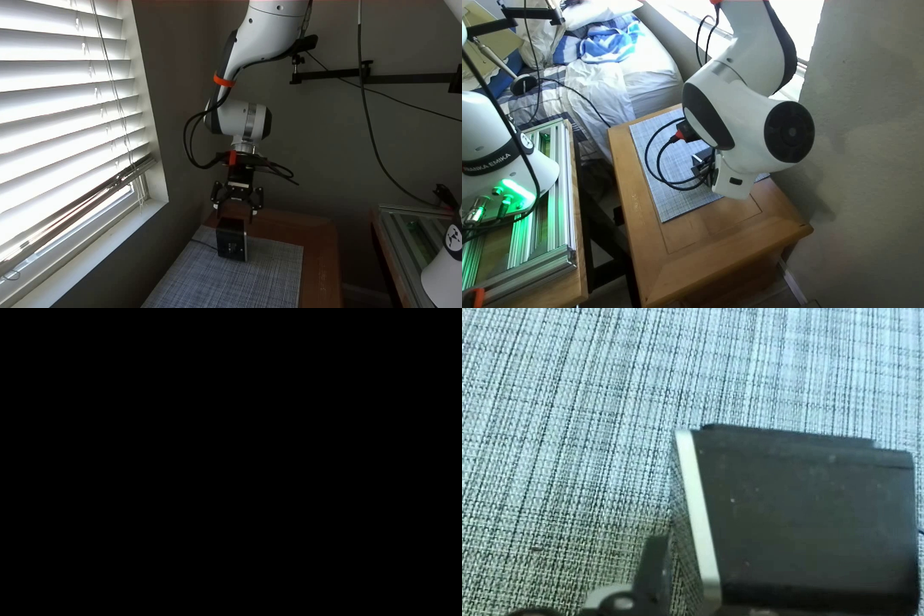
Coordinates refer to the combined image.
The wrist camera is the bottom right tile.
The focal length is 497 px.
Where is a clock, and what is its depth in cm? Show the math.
Position in the image: (809, 524)
Opposite edges: (690, 530), (916, 527)
Span in the image = √((916 - 690)² + (530 - 527)²) = 226 px
Real span ≈ 7.6 cm
Distance from the camera = focal length × real span / span in the image = 497 × 7.6 / 226 = 16.7 cm
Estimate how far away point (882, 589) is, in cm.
15.7
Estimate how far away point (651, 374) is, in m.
0.280
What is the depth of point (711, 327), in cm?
29.5
